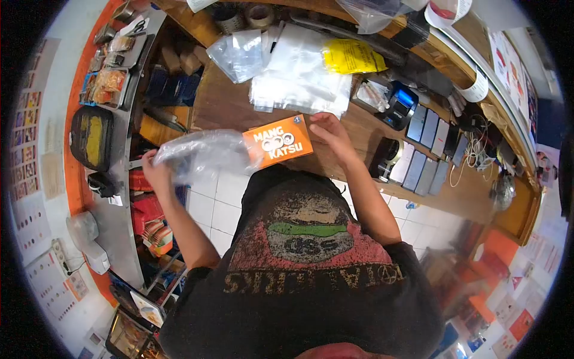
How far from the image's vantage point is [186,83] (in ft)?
3.565

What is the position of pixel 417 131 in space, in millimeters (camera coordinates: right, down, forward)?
(504, -173, 599)

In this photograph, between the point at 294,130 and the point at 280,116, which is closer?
the point at 294,130

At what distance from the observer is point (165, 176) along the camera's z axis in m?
0.376

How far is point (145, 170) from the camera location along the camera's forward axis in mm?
378

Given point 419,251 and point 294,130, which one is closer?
point 294,130

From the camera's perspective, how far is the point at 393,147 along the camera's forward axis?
0.547m

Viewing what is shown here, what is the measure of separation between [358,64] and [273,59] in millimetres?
278

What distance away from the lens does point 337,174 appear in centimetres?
65.3

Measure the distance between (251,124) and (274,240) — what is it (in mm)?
469

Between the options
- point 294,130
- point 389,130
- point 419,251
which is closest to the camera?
point 294,130

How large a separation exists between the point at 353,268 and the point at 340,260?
0.022 m

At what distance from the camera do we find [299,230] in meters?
0.273

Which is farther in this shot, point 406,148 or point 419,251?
point 419,251

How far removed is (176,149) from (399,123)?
703 millimetres

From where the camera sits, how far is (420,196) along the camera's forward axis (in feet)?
2.180

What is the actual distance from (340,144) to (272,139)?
7.44 inches

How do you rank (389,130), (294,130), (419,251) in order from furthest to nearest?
(419,251), (389,130), (294,130)

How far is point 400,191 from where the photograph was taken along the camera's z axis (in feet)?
2.162

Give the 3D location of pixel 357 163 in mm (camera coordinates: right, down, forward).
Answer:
(146, -25, 395)

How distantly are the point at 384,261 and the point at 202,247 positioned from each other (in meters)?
0.387

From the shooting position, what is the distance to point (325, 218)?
30.4cm

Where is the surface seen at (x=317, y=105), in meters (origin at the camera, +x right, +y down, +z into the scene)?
(0.087, -0.234, 0.590)
